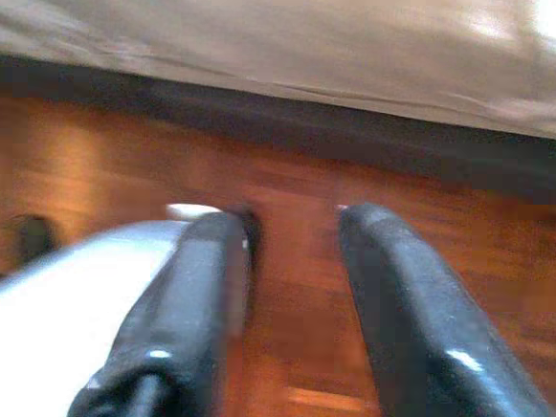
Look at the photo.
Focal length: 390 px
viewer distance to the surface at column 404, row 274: 0.066 m.
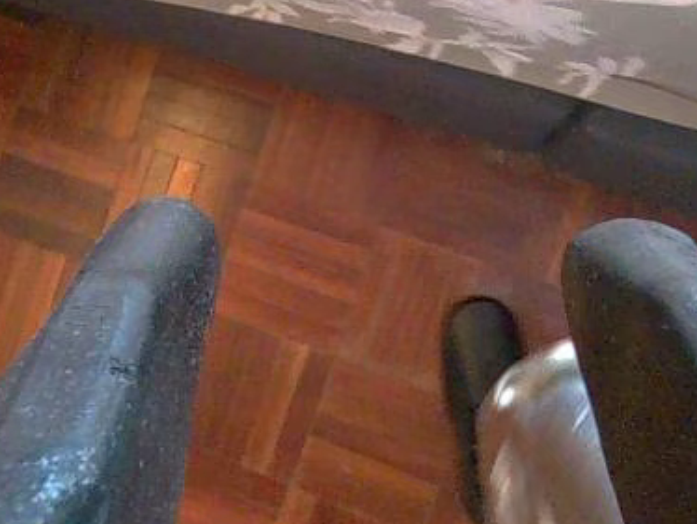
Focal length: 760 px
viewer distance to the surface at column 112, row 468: 0.059 m.
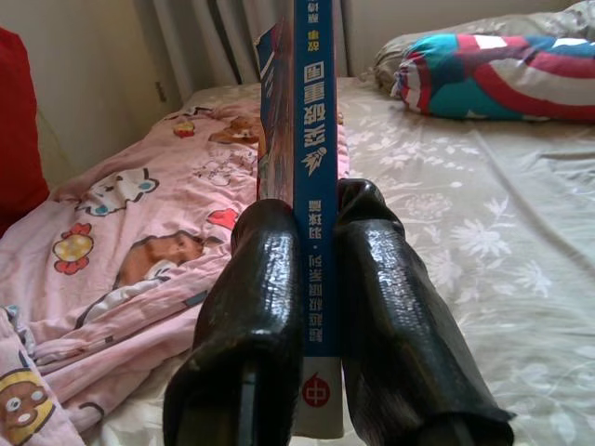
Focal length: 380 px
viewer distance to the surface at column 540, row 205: 0.678 m.
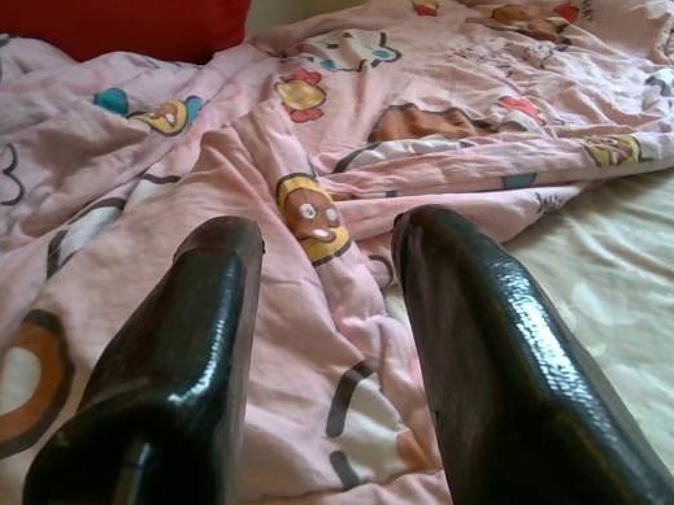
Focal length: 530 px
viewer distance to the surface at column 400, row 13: 1.009 m.
